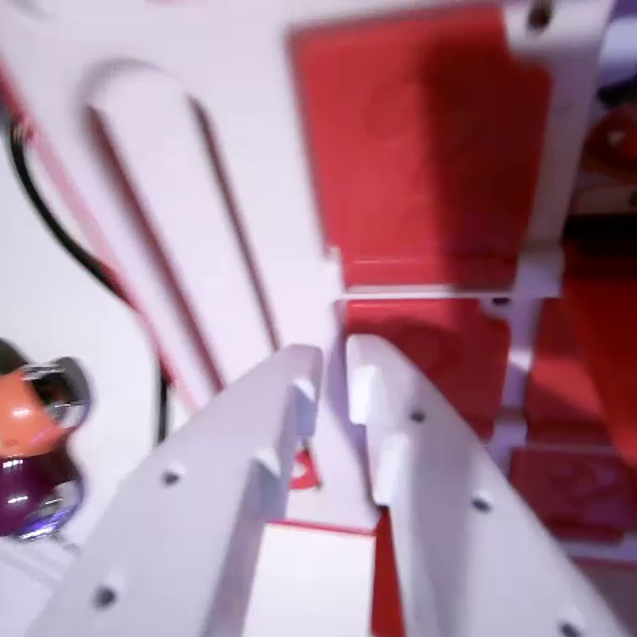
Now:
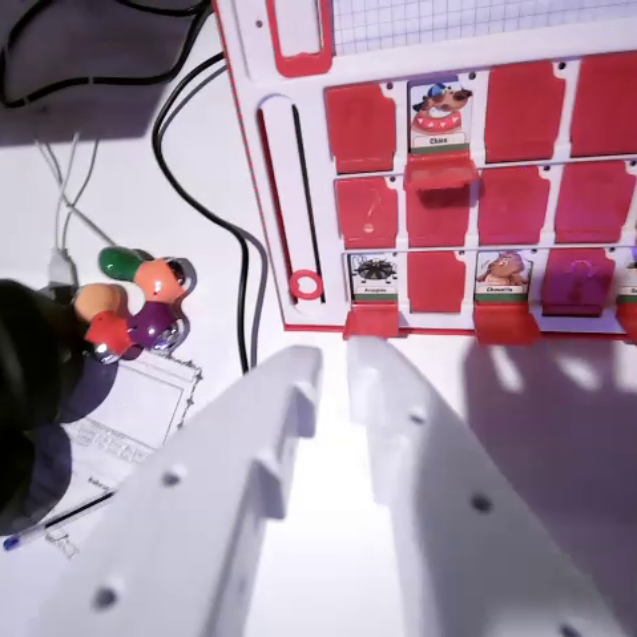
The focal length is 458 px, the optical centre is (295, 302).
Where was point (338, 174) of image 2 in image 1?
[347, 290]
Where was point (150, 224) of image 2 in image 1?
[14, 293]
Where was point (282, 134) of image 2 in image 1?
[178, 187]
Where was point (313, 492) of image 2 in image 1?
out of view
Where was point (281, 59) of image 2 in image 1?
out of view
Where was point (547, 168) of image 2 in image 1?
out of view
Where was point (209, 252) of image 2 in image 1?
[111, 349]
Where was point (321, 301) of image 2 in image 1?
[317, 488]
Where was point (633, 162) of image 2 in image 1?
out of view
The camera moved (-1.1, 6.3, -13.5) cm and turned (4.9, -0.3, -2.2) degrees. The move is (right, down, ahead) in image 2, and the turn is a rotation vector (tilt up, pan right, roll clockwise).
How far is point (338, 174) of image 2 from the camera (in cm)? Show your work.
Same point in image 1: (347, 290)
Lens distortion: small
With the camera's turn undone = (347, 290) rotated by (-4.9, 0.3, 2.2) degrees = (349, 331)
Parallax in y = 331 - 174 = 157 px
Pixels from centre = 331 - 302 = 29 px
Depth = (focal length · move down - pixels from centre · move ahead) / parallax = (458 · 6.3 - 29 · (-13.5)) / 157 = (2885.4 - (-391.5)) / 157 = 3276.9 / 157 = 20.9 cm
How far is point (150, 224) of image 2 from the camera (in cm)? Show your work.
Same point in image 1: (14, 293)
Lens distortion: small
With the camera's turn undone = (14, 293) rotated by (-4.9, 0.3, 2.2) degrees = (17, 321)
Parallax in x = 17 - 150 = -133 px
Pixels from centre = 17 - 295 = -278 px
Depth = (focal length · move right - pixels from centre · move ahead) / parallax = (458 · (-1.1) - (-278) · (-13.5)) / (-133) = (-503.8 - 3753) / (-133) = -4256.8 / (-133) = 32.0 cm
